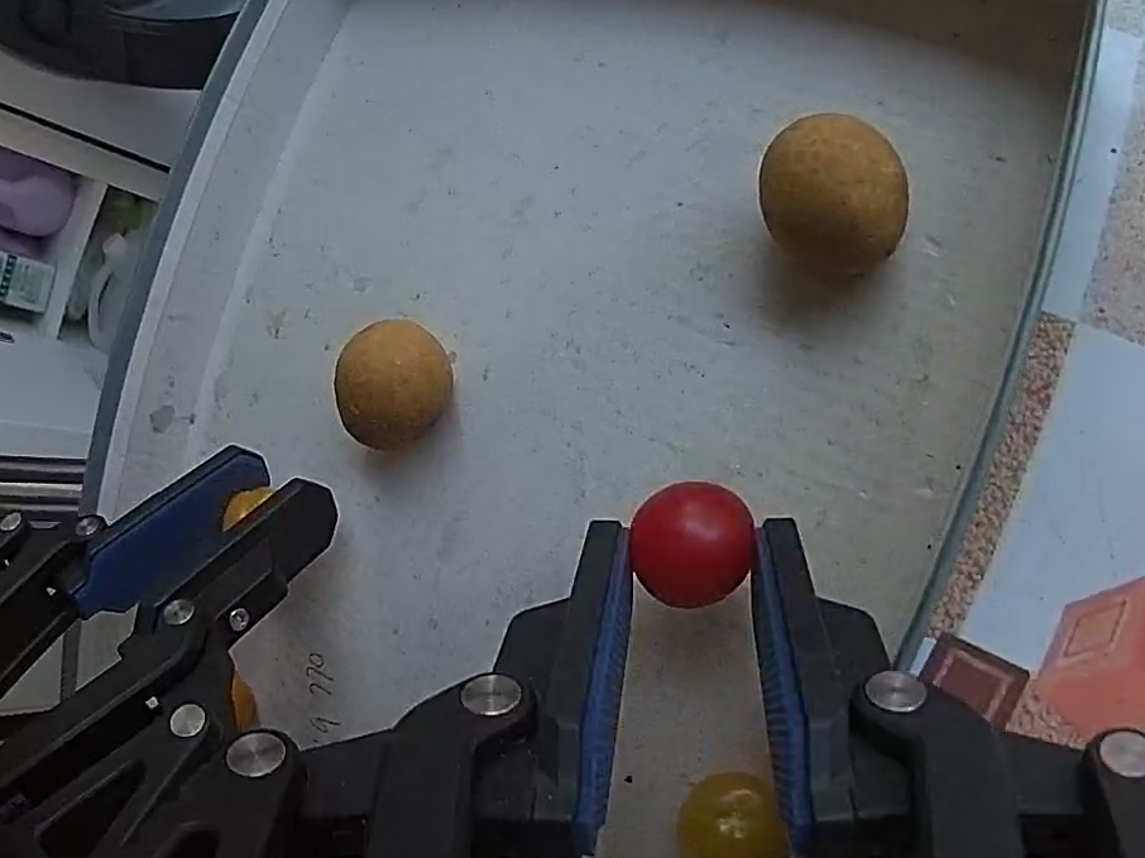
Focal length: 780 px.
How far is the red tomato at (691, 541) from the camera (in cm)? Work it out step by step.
Physical span: about 2.0 cm
Opposite edges: (691, 482), (691, 607)
Span in the image = 607 - 482 = 125 px
Depth = focal length * physical span / span in the image = 780 * 2.0 / 125 = 12.5 cm
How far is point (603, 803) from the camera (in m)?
0.072
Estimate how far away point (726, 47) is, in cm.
15.9
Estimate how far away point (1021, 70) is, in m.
0.137
